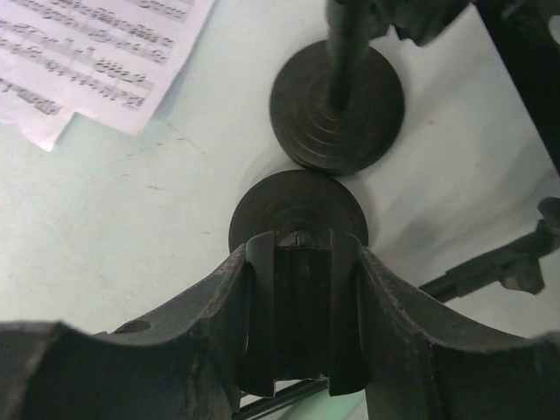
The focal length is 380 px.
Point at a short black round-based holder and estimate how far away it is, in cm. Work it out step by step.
Location: (298, 205)
Edges: (235, 212), (359, 206)
Apparent size = sqrt((359 - 235)^2 + (212 - 206)^2) = 124 px
Actual size ≈ 10.1 cm
Distance from the camera = focal length * actual size / apparent size = 380 * 10.1 / 124 = 31.0 cm
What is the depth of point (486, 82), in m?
0.316
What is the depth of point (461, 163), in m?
0.316
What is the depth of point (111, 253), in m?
0.323
